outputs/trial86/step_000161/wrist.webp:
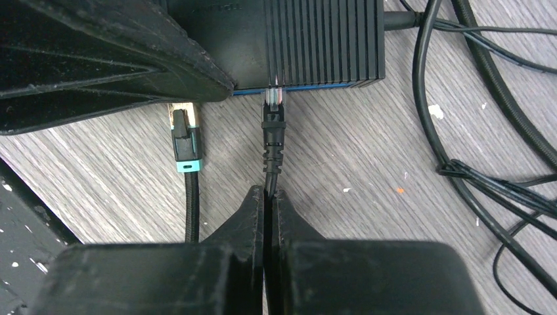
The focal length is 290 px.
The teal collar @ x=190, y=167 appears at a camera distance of 140 millimetres.
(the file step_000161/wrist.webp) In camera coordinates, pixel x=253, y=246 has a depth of 73 millimetres.
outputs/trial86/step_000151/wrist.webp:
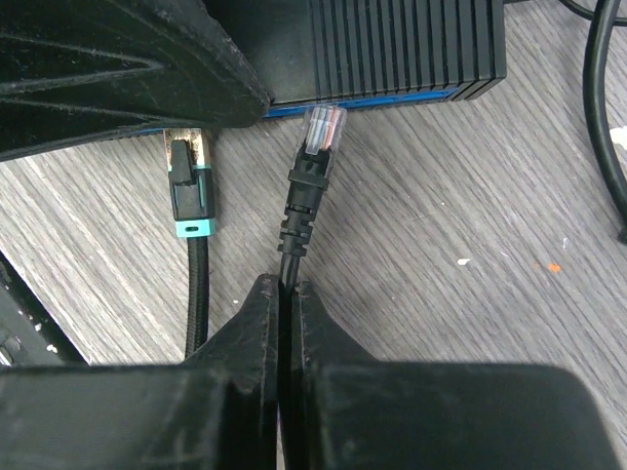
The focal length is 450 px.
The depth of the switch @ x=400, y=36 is 116 millimetres.
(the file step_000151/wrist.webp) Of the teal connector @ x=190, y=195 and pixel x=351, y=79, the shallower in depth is pixel x=351, y=79.
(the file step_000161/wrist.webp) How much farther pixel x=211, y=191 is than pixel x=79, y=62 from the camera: 76 millimetres.
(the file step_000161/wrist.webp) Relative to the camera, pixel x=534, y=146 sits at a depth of 149 millimetres.
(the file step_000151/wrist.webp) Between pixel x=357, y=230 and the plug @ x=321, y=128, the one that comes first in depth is the plug @ x=321, y=128.
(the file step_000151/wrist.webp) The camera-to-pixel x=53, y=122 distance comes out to 93 millimetres.
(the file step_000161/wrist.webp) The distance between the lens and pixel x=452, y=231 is 158 millimetres.
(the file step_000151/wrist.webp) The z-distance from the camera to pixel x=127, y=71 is 87 millimetres.
